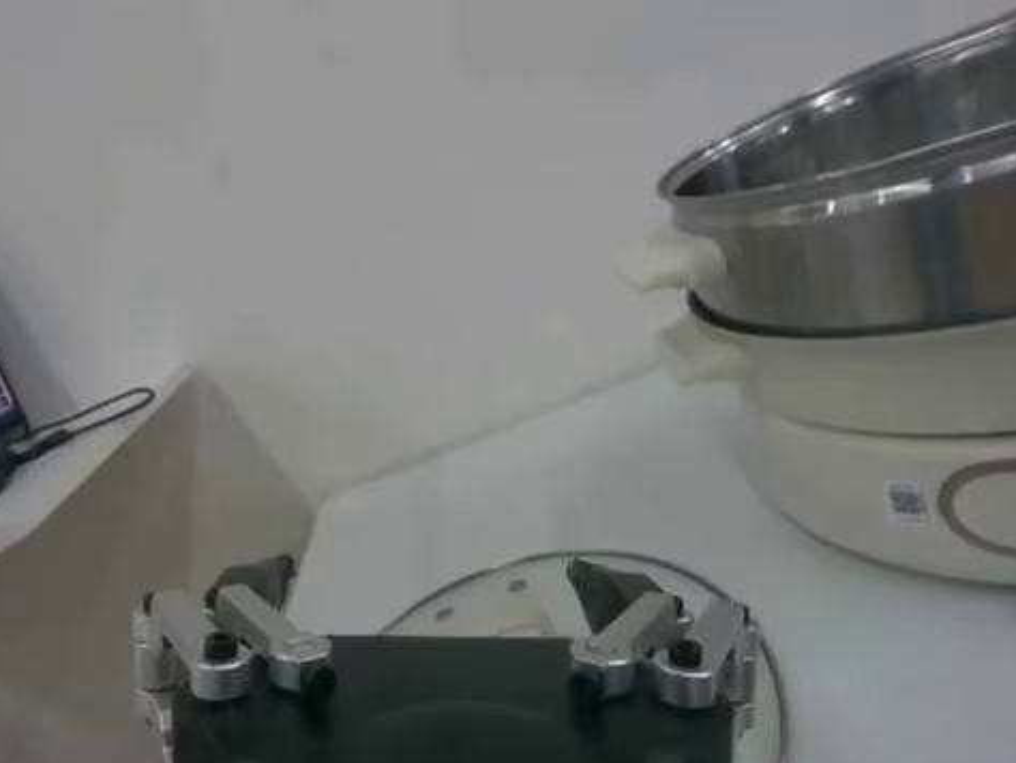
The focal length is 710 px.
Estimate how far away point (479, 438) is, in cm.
76.6
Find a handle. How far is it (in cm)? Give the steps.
Pixel: (676, 262)
Edge pixels: (621, 263), (719, 252)
Size in pixels = sqrt((719 - 621)^2 + (263 - 252)^2) = 99 px
Physical size ≈ 5.5 cm
Distance from the camera = focal length * physical size / size in pixels = 710 * 5.5 / 99 = 39.4 cm
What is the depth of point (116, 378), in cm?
78.6
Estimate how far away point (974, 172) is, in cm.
26.2
